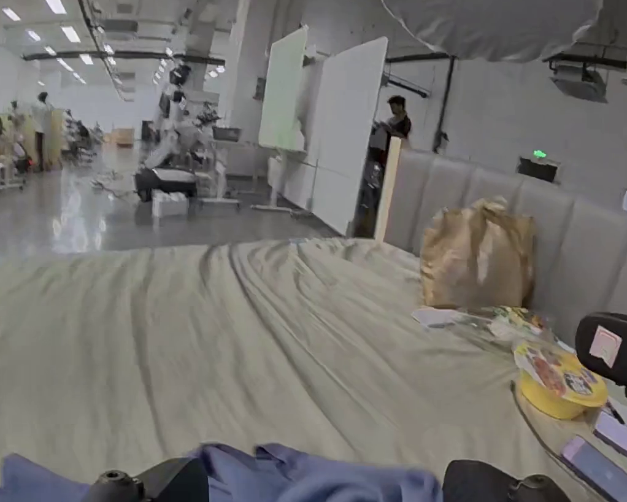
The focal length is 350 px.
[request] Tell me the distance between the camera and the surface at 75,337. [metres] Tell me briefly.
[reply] Approximately 0.46 m.
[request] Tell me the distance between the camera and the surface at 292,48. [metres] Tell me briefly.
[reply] Approximately 3.70 m.
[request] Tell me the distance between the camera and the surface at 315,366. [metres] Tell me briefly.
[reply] Approximately 0.50 m.
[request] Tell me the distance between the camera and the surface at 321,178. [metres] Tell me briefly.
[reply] Approximately 3.53 m.
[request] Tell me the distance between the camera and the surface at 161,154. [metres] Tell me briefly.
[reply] Approximately 3.64 m.
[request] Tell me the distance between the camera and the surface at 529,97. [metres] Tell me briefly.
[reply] Approximately 6.04 m.
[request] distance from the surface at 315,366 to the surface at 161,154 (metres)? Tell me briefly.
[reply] Roughly 3.79 m in a straight line.
